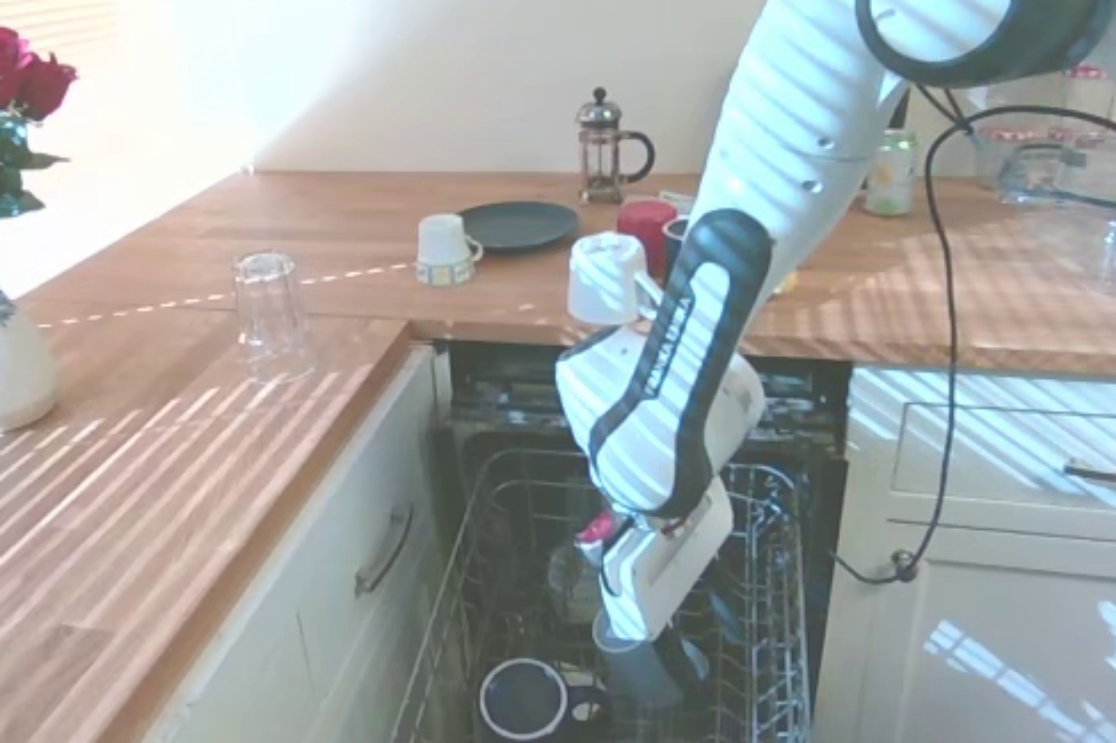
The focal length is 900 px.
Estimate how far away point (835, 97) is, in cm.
57.9
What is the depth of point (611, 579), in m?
0.78
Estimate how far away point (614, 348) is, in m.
0.79
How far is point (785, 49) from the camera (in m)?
0.59
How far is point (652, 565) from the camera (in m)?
0.81
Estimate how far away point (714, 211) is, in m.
0.63
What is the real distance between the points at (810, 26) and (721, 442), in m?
0.31
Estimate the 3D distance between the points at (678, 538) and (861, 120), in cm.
43.1
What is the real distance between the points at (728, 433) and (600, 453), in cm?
10.3
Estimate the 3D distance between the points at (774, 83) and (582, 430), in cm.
35.6
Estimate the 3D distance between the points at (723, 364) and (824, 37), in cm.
22.7
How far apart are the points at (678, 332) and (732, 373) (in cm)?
13.0
